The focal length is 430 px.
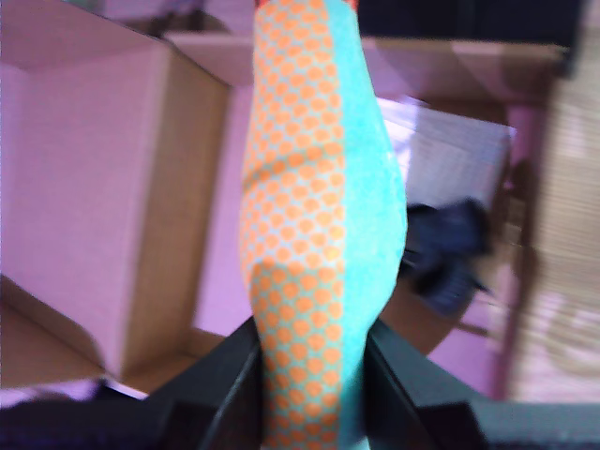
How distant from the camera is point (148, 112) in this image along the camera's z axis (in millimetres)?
251

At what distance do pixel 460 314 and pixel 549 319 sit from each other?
0.152 feet

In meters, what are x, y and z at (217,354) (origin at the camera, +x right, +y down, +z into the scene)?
(-0.020, 0.029, 0.096)

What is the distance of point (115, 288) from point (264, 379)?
0.187 m

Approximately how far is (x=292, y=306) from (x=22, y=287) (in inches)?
11.95

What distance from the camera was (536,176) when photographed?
24.4 cm

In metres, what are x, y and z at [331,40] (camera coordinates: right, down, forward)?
(0.006, -0.046, 0.107)

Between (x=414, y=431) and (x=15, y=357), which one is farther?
(x=15, y=357)

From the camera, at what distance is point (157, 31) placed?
1.080 ft

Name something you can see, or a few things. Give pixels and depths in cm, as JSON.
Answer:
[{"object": "fish", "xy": [319, 226], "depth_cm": 9.4}]

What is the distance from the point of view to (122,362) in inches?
10.03

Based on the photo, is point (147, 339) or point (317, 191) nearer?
point (317, 191)

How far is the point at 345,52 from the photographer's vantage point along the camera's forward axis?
0.353ft

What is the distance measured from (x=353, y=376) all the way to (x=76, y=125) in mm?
286

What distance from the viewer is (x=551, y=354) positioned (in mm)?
235

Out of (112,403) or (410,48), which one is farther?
(410,48)

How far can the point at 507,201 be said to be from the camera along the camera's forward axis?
24.2cm

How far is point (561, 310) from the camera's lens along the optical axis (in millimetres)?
235
